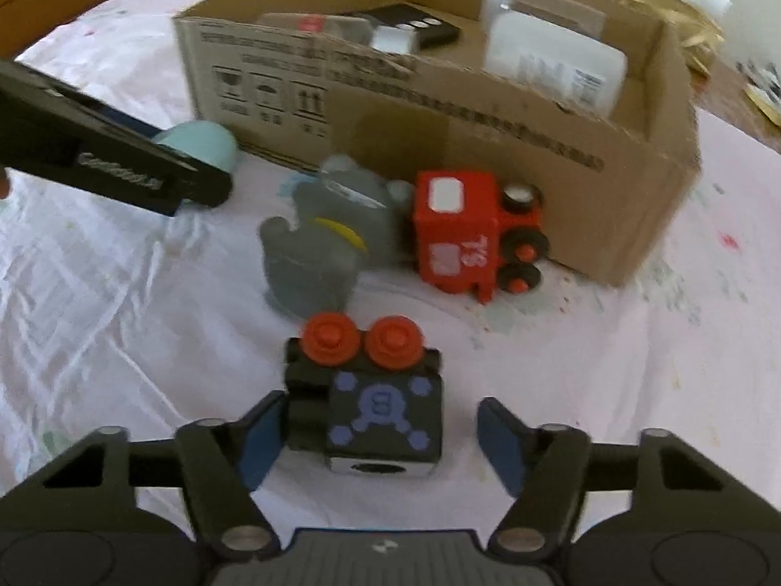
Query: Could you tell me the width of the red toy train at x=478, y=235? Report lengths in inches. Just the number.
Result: 1.8
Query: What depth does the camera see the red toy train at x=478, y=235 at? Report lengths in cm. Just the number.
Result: 15.9
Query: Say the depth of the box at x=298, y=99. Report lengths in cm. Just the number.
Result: 19.6
